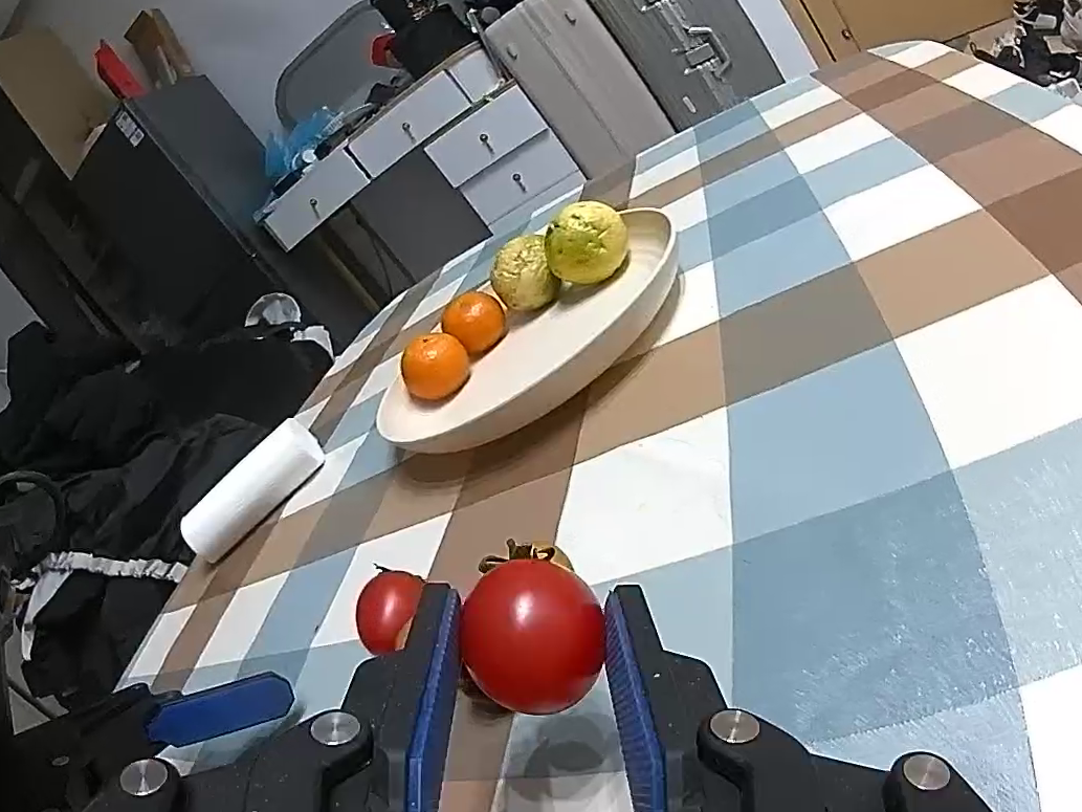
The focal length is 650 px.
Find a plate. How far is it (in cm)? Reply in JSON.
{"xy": [549, 337], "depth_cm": 38.7}
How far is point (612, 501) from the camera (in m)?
0.237
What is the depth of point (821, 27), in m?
1.993
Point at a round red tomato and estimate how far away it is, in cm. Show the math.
Location: (531, 626)
Edges: (532, 558), (532, 714)
Apparent size = 714 - 558 = 156 px
Physical size ≈ 3.0 cm
Depth = focal length × physical size / apparent size = 650 × 3.0 / 156 = 12.5 cm
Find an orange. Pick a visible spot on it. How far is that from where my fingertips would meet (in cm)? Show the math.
Where the fingertips would meet: pixel (536, 630), depth ≈ 12.9 cm
Orange: pixel (433, 366), depth ≈ 39.6 cm
Ahead = object depth - fingertip depth = 39.6 - 12.9 = 26.7 cm
Right of the fingertips ≈ -6.2 cm
Down from the fingertips ≈ -9.0 cm
Distance = √(ahead² + right² + down²) = √(26.7² + (-6.2)² + (-9.0)²) = 28.9 cm
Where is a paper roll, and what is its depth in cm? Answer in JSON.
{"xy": [287, 456], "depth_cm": 47.2}
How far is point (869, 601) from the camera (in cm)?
14.1
